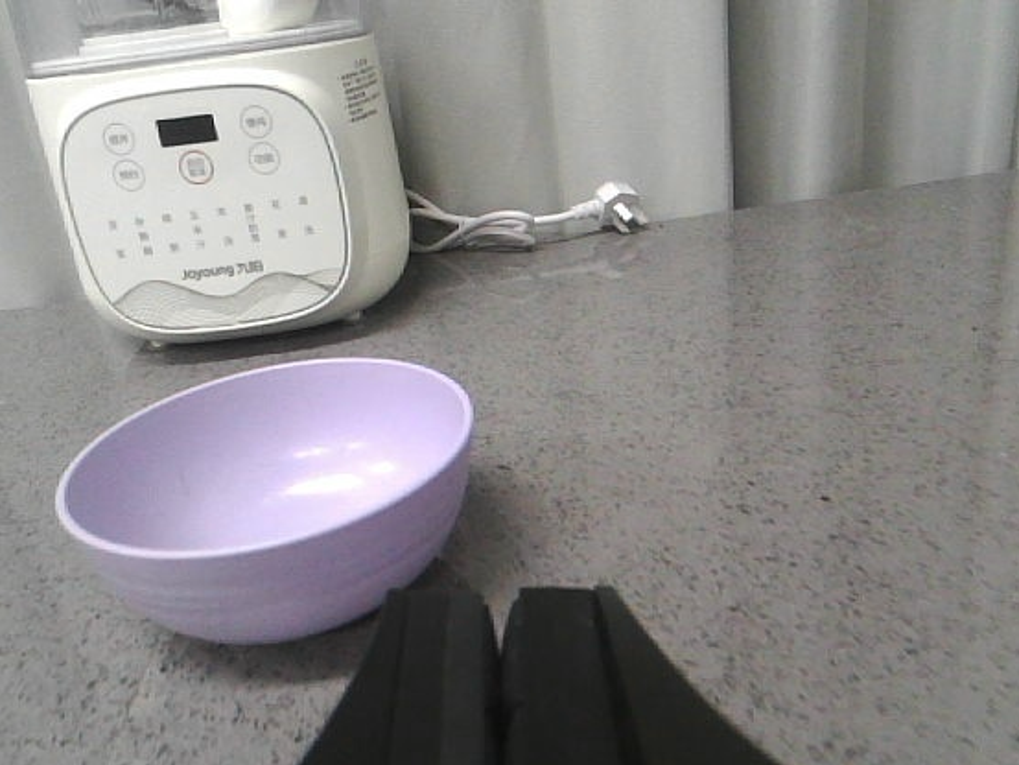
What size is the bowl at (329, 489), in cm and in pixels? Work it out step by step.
Real size ~ 11.1 cm
Edge pixels: (87, 550), (466, 456)
Size in pixels = sqrt((466 - 87)**2 + (550 - 456)**2) = 390 px
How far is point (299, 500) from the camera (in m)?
0.349
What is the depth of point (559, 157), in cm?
71.0
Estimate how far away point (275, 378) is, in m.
0.359
